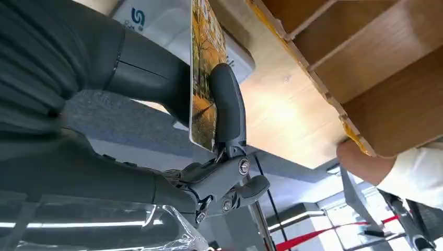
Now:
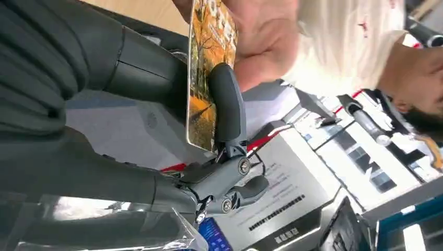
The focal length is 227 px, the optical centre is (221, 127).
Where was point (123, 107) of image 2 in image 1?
[173, 155]
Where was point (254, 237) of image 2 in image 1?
out of view
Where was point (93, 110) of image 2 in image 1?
[148, 151]
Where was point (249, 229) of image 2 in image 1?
out of view
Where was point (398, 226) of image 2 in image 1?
out of view
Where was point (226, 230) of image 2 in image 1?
out of view
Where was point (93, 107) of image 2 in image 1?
[149, 149]
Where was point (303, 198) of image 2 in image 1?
out of view
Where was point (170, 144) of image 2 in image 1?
[213, 222]
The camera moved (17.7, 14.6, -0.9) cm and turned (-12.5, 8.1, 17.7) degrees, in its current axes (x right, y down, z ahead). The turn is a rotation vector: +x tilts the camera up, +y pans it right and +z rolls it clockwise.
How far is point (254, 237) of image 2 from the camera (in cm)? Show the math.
In image 1: out of view, so can't triangulate
Estimated depth ≈ 573.9 cm
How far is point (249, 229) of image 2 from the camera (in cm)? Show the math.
In image 1: out of view, so can't triangulate
Estimated depth ≈ 580.9 cm
